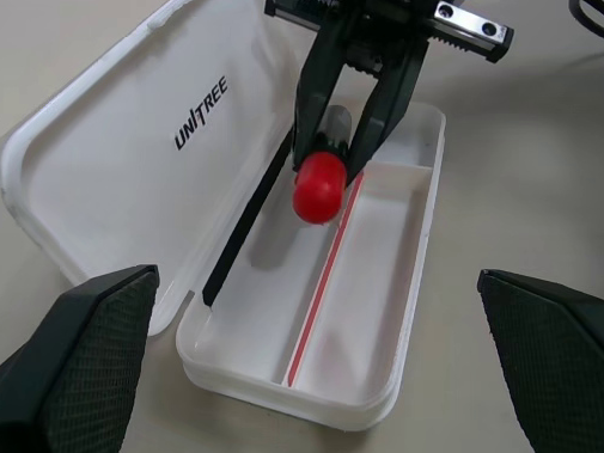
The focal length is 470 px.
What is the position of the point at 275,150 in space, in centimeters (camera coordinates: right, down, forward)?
(-1.6, -4.5, 28.2)

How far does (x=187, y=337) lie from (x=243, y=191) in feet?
0.316

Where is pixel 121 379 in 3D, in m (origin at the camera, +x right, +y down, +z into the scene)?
(-0.031, 0.026, 0.079)

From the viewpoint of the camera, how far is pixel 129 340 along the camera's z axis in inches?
3.26

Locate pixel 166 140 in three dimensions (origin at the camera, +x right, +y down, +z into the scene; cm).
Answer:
(-6.0, -3.8, 21.0)

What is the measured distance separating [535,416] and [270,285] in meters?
0.150

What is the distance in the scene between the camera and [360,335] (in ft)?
0.652

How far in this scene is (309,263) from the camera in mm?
226

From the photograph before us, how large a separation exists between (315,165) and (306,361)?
8.1 cm

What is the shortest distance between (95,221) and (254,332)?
0.080 m

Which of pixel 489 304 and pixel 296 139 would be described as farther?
pixel 296 139

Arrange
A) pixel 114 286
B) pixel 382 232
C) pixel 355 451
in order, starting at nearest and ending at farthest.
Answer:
pixel 114 286, pixel 355 451, pixel 382 232

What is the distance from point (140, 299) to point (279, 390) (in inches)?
3.64

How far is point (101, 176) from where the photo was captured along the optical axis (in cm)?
17.7

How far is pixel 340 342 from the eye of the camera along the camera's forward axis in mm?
197

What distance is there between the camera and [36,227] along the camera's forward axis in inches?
6.02

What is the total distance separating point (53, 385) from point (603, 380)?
7.3cm

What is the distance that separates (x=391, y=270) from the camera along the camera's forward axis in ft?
0.720

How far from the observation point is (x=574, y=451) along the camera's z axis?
6.9 centimetres

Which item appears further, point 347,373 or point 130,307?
point 347,373

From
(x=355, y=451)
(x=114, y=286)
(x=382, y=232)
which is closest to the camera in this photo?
(x=114, y=286)

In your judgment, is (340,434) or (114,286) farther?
(340,434)

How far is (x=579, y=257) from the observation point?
21.3 centimetres
